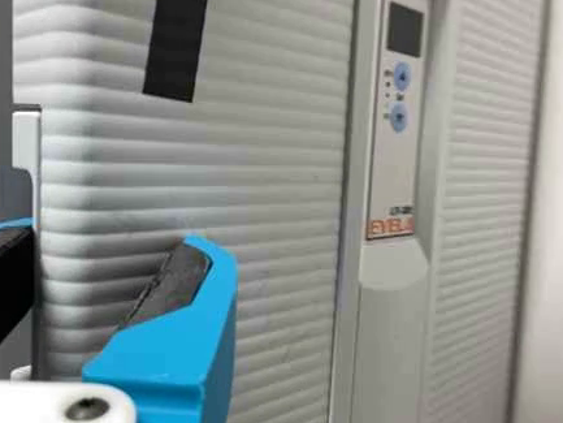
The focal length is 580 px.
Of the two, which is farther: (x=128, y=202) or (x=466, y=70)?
(x=466, y=70)

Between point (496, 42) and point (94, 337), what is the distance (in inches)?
9.36

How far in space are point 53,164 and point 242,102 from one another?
0.067 meters

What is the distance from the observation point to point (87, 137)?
16.9 cm

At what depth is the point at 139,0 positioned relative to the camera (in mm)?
172

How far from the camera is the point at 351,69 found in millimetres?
235

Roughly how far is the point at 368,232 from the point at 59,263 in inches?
5.44

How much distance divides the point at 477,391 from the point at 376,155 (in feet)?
0.552

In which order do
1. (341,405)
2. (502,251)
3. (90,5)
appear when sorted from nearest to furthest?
(90,5) → (341,405) → (502,251)

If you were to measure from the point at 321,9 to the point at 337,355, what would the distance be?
14.2 cm

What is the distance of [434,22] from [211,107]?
12.8cm

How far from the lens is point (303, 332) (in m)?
0.241

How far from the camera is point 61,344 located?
6.63 inches

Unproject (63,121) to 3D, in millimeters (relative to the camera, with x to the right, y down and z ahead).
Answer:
(-63, -26, 167)

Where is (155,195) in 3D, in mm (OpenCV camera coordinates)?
(-40, -5, 186)

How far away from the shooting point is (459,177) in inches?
11.61

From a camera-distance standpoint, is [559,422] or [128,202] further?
[559,422]

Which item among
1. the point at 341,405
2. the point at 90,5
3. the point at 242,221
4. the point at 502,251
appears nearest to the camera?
the point at 90,5

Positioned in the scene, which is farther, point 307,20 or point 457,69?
point 457,69

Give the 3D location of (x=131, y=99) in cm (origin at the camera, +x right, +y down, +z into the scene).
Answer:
(-4.5, -3.4, 17.5)

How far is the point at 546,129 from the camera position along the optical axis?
0.361 meters

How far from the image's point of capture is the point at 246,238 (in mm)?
213

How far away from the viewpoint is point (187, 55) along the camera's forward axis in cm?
18.5
